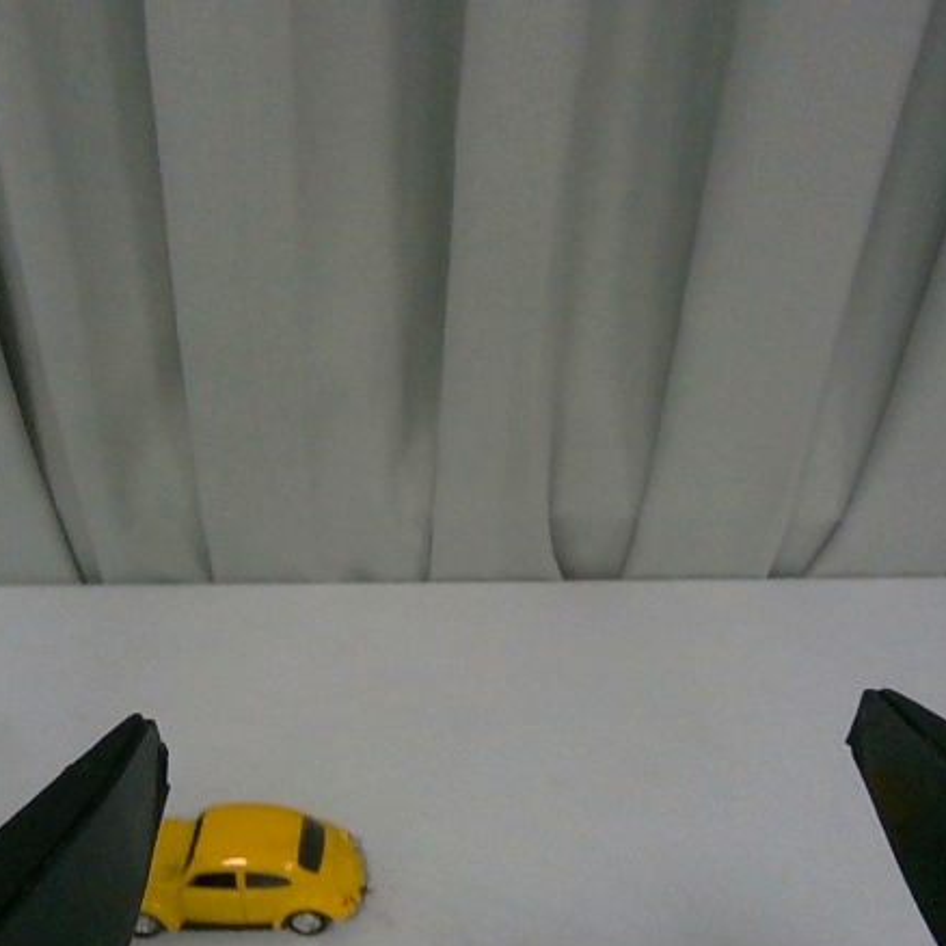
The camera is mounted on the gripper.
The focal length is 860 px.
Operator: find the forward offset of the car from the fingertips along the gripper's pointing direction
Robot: about 153 mm
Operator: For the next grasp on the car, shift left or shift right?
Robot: left
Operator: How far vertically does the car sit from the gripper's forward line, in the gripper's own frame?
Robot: down by 217 mm
